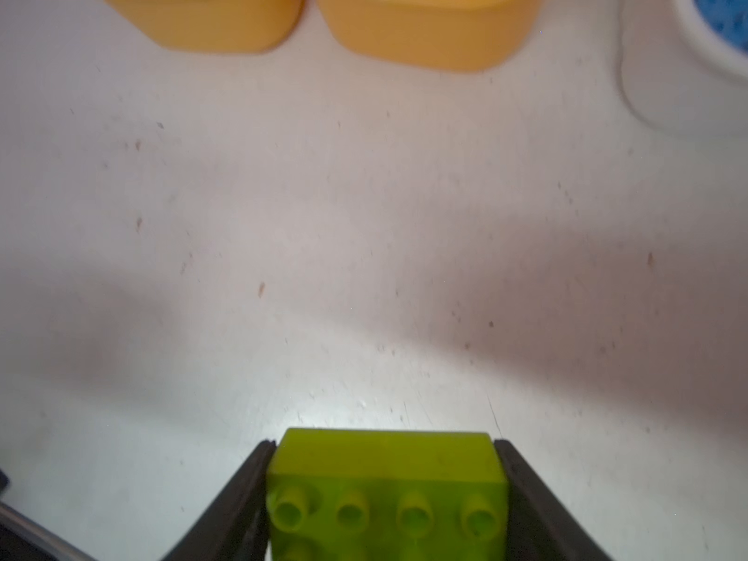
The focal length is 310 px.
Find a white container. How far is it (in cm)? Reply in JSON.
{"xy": [695, 86], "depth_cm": 14.5}
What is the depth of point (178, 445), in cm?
23.1
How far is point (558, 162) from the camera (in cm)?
19.6
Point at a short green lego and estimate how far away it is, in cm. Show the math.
Pixel: (371, 495)
Opposite edges: (267, 494), (507, 494)
Size in the image = 507 - 267 = 240 px
True size ≈ 5.6 cm
Distance = focal length * true size / size in the image = 310 * 5.6 / 240 = 7.2 cm
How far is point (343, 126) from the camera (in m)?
0.228
